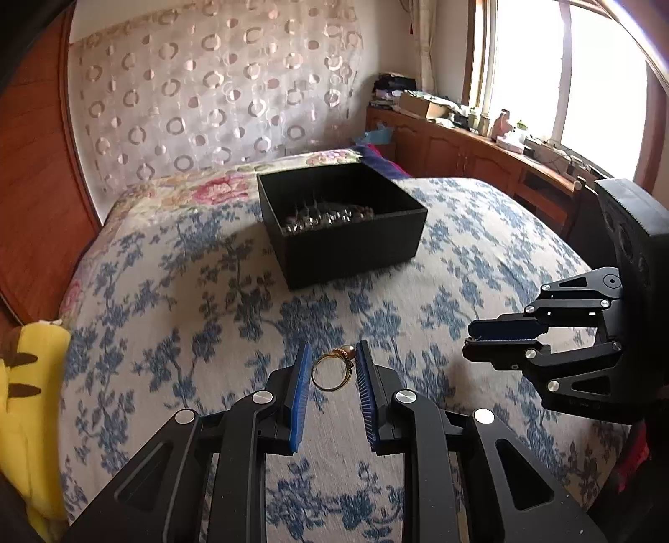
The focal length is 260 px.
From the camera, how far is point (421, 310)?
0.659 feet

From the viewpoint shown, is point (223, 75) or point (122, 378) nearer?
point (122, 378)

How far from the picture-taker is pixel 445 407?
0.14m

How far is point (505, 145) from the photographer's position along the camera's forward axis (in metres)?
1.03

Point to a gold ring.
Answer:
[332, 370]

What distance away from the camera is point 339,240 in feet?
0.62

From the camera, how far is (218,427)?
66mm

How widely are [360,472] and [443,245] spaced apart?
0.24 m

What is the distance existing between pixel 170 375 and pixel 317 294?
132 mm

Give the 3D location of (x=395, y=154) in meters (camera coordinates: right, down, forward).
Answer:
(0.486, -1.023, 1.810)

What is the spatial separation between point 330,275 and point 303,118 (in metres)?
2.07

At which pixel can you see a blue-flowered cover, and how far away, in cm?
(176, 300), 19.7 cm

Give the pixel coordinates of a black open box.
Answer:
(343, 222)

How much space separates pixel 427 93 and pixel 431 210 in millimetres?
2043

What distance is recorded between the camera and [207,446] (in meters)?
0.06

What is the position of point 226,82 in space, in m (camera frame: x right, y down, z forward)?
(-0.785, -1.481, 1.324)

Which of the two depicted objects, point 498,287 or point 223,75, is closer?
point 498,287

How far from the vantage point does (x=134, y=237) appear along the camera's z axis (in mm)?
269

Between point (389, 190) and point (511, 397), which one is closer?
point (511, 397)

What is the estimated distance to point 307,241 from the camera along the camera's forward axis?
0.18 meters
